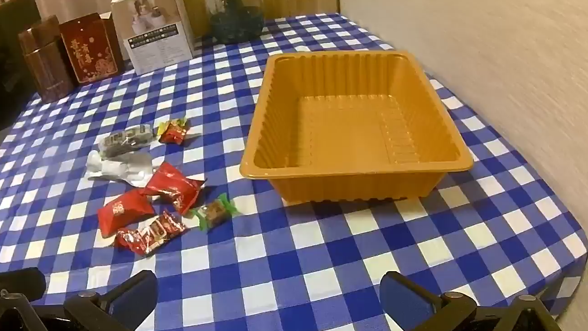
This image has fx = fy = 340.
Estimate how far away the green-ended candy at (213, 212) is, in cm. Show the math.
Real size: about 4.1 cm
Edges: (198, 221), (233, 202)
Size in the image = sqrt((233 - 198)^2 + (221 - 202)^2) = 40 px
Distance = focal length * real size / size in the image = 340 * 4.1 / 40 = 34.8 cm
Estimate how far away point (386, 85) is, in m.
0.469
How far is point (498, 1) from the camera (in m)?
0.300
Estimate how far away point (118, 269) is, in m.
0.320
